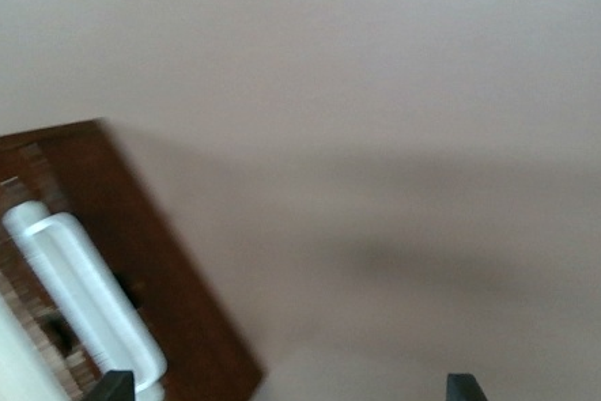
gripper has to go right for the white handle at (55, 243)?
nope
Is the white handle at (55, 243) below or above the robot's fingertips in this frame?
above
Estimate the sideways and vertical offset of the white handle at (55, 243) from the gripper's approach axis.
left by 21.4 cm / down by 4.4 cm
